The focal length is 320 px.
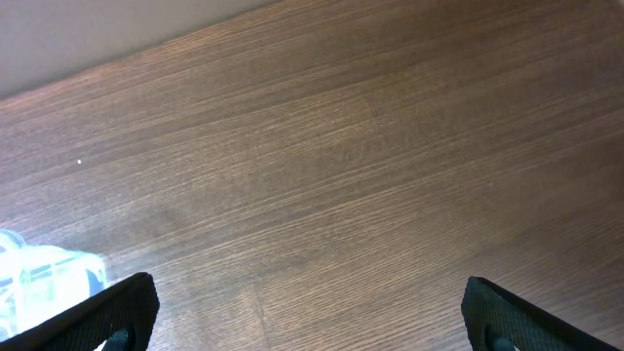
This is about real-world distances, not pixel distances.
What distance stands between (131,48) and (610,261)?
0.531 meters

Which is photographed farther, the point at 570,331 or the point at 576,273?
the point at 576,273

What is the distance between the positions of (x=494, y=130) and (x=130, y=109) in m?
0.386

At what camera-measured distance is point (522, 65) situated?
0.343 metres

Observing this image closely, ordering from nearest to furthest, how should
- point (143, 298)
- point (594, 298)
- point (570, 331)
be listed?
point (570, 331) → point (143, 298) → point (594, 298)

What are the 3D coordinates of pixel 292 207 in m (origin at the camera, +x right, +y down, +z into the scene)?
(-0.016, 0.032, 0.306)

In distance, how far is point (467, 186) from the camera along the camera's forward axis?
12.11 inches

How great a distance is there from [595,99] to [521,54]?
3.45 inches

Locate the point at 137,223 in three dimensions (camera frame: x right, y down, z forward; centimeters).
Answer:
(-16.6, 4.8, 30.6)

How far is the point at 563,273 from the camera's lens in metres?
0.283

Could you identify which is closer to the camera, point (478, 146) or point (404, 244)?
point (404, 244)

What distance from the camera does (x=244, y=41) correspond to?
36.1 cm

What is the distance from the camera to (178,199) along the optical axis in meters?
0.311

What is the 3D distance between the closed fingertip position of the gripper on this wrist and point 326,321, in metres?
0.206

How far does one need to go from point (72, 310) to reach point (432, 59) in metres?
0.372

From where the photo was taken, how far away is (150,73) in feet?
1.155

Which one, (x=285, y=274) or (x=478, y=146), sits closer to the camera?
(x=285, y=274)

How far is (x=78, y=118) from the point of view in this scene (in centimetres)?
33.9

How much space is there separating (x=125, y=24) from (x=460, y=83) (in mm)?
362

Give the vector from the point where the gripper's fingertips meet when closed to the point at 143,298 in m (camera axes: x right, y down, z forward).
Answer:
(-0.046, 0.000, -0.007)

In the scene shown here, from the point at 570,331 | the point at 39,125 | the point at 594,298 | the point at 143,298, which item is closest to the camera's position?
the point at 570,331

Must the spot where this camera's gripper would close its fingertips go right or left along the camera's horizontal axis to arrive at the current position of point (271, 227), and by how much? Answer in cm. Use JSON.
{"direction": "left", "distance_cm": 3.6}

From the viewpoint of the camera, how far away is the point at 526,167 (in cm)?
31.1

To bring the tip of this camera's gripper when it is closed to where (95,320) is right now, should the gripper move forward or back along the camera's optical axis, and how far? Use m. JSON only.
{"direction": "back", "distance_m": 0.026}

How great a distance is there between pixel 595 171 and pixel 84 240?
0.503m

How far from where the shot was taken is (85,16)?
305 millimetres

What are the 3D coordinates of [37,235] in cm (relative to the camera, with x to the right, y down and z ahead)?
(-26.4, 5.9, 30.5)
